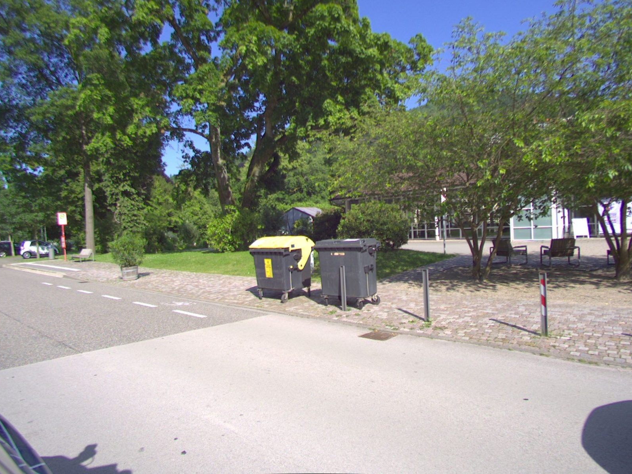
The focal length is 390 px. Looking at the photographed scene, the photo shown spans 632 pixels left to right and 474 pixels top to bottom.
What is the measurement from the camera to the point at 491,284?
30.1 ft

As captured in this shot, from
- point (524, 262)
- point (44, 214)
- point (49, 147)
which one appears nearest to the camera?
point (524, 262)

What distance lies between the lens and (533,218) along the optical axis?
377 inches

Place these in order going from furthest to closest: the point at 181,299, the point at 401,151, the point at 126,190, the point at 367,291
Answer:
the point at 126,190, the point at 181,299, the point at 401,151, the point at 367,291

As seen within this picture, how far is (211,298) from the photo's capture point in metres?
10.2

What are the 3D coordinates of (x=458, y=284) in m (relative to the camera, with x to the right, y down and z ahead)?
(3.47, 1.12, 9.58)

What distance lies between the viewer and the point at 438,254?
52.5ft

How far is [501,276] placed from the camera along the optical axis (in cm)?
1021

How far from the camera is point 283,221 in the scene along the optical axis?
38683 millimetres

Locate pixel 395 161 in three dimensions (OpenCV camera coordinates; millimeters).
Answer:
(1855, -1695, 9107)

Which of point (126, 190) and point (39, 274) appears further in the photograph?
point (126, 190)

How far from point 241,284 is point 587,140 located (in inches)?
367

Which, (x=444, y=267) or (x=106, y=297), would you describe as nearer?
(x=106, y=297)

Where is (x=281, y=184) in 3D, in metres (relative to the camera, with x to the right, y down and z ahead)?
(-2.49, -3.69, 28.46)

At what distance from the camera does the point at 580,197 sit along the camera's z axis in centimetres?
862

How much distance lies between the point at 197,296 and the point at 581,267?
10456mm

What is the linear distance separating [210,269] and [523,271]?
11.5m

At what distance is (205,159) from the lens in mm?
24329

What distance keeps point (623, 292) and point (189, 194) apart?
870 inches

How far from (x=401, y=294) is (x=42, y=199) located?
32.1 metres

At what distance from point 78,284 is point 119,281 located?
142cm

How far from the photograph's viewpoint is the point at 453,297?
817 cm

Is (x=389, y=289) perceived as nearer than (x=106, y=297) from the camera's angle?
Yes
